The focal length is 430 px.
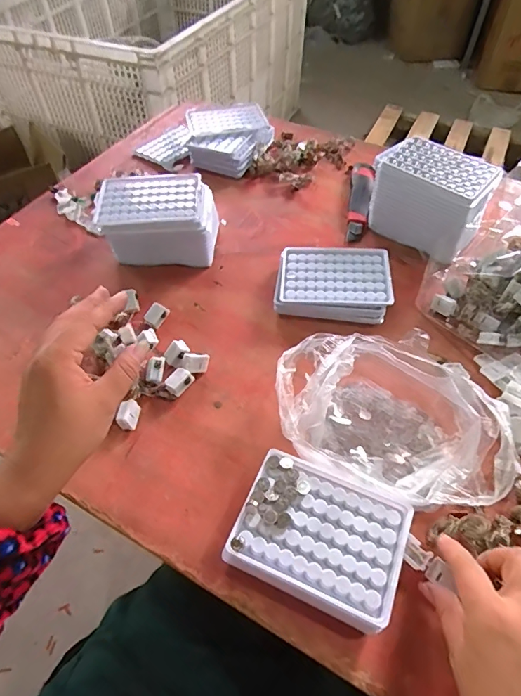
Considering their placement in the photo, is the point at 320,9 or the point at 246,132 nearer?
the point at 246,132

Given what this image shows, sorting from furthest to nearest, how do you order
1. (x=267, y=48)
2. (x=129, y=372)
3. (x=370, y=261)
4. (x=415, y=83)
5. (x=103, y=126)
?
(x=415, y=83) → (x=267, y=48) → (x=103, y=126) → (x=370, y=261) → (x=129, y=372)

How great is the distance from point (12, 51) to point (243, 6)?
63.6 centimetres

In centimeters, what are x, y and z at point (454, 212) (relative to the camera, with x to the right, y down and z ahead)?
(23.7, -16.5, 53.0)

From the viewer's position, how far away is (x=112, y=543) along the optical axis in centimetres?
87.8

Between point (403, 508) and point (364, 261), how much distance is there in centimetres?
30.1

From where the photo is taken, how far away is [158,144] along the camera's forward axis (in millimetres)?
779

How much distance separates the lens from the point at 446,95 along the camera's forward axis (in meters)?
1.96

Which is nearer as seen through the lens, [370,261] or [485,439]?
[485,439]

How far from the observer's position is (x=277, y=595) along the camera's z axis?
0.35 metres

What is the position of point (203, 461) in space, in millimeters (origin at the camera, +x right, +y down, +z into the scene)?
(-55, 111, 423)

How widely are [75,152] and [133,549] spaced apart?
3.569 feet

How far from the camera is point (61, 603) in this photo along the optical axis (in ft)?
2.64

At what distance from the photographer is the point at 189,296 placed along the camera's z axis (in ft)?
1.80

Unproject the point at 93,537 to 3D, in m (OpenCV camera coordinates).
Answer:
(-0.337, 0.380, 0.872)

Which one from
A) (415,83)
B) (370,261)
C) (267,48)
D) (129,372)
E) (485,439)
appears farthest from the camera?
(415,83)

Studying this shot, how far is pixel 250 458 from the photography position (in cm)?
42.4

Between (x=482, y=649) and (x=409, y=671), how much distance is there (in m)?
0.08

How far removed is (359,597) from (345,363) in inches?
7.76

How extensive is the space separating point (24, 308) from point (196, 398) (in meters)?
0.26

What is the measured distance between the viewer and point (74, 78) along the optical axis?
1.13 meters

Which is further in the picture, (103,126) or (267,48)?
(267,48)

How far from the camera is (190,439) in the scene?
0.43 meters
